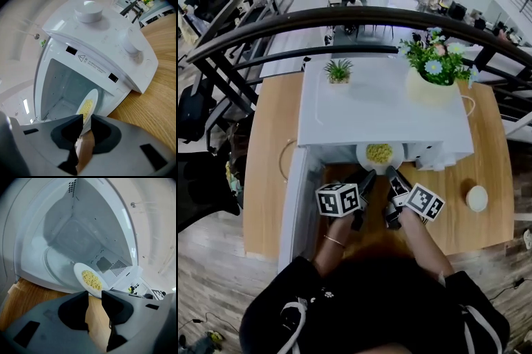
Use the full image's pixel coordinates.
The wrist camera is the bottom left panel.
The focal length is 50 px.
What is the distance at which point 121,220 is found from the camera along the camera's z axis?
63 millimetres

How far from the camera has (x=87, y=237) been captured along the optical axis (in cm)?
30.2

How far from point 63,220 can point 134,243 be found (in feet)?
0.993

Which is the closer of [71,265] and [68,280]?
[68,280]

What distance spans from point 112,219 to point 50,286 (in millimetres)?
200

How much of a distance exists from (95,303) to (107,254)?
0.275 meters

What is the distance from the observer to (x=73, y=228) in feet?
0.816

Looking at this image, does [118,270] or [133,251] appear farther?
[118,270]

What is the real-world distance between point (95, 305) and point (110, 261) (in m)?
0.226

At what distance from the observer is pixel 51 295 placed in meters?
0.121

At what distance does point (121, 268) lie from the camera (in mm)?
201

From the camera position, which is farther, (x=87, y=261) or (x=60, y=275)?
(x=87, y=261)

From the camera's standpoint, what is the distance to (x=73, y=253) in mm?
337

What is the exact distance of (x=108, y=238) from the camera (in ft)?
0.701

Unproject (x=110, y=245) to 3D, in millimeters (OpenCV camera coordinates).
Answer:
(117, -112, 252)

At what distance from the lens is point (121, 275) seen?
0.618ft

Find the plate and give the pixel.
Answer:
[90, 278]

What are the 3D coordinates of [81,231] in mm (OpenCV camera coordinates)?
(-40, -202, 269)
